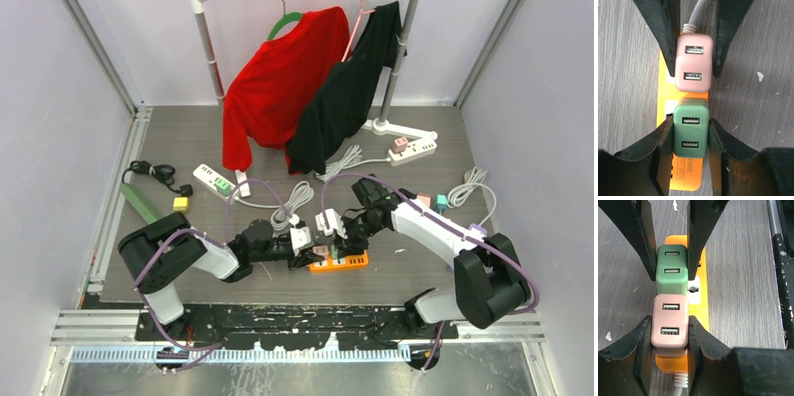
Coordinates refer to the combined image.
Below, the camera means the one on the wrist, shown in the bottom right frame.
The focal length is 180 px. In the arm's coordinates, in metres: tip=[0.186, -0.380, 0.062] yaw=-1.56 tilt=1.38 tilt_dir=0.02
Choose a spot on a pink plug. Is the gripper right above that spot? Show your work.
Pink plug: pixel (670, 318)
Going straight down, the gripper lands at: (668, 320)
Error right in the picture ≈ 0.002 m
Error up in the picture ≈ -0.010 m
Picture right, in the arm's axes = (cos(yaw), sin(yaw)) = (cos(-1.56), sin(-1.56)) = (0.011, -1.000)
Picture up, in the arm's axes = (-sin(yaw), cos(yaw)) = (1.000, 0.011)
Move = error right * picture right + error up * picture up = 0.002 * (0.011, -1.000) + (-0.010) * (1.000, 0.011) = (-0.010, -0.002) m
New position = tip + move = (0.186, -0.380) + (-0.010, -0.002) = (0.176, -0.382) m
Length of the move = sqrt((-0.010)^2 + (-0.002)^2) = 0.010 m
Lined up (within 0.02 m)? 0.010 < 0.02, so yes
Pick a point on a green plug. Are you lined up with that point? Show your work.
Green plug: pixel (672, 275)
Going straight down, the gripper lands at: (668, 320)
Error right in the picture ≈ 0.004 m
Error up in the picture ≈ 0.026 m
Picture right, in the arm's axes = (cos(yaw), sin(yaw)) = (cos(-1.56), sin(-1.56)) = (0.011, -1.000)
Picture up, in the arm's axes = (-sin(yaw), cos(yaw)) = (1.000, 0.011)
Move = error right * picture right + error up * picture up = 0.004 * (0.011, -1.000) + 0.026 * (1.000, 0.011) = (0.026, -0.004) m
New position = tip + move = (0.186, -0.380) + (0.026, -0.004) = (0.212, -0.384) m
Length of the move = sqrt(0.026^2 + (-0.004)^2) = 0.026 m
Lined up (within 0.02 m)? 0.026 >= 0.02, so no
